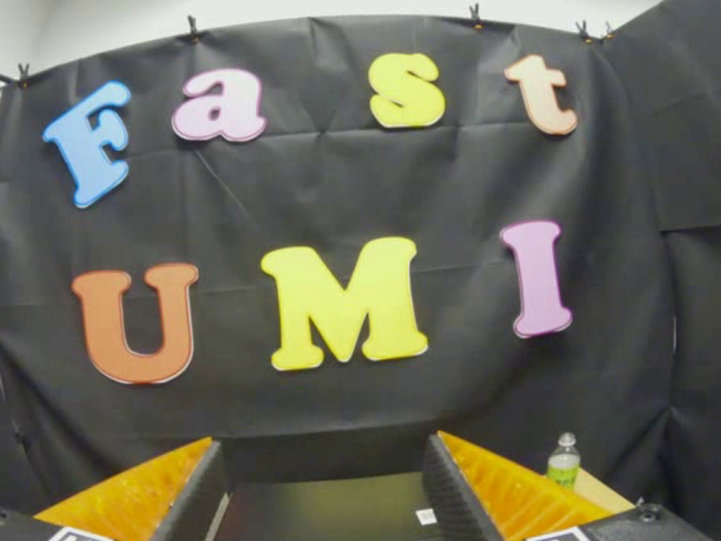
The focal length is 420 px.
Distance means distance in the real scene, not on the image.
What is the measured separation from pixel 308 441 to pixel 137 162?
0.856 meters

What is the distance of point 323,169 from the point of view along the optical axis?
0.952 meters

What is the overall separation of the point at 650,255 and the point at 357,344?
0.869m

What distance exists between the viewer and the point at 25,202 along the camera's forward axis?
0.848m

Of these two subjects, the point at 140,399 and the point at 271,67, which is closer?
the point at 140,399

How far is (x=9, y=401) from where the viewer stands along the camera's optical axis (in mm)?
744

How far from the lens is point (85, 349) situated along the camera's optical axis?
80.9 cm

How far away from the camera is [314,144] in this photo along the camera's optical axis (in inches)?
37.78

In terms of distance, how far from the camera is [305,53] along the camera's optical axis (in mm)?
1009

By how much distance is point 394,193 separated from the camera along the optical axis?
0.963 m

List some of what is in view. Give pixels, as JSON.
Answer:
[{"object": "small clear bottle", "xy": [563, 460]}]

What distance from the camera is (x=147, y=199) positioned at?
2.939 feet

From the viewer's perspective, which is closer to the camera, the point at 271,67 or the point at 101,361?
the point at 101,361

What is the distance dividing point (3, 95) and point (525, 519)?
159.6cm

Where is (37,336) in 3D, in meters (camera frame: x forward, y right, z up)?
(0.787, -0.774, -0.173)

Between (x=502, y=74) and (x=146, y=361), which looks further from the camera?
(x=502, y=74)

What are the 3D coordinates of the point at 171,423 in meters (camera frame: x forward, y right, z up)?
(0.801, -0.410, -0.382)

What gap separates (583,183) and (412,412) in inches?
31.47
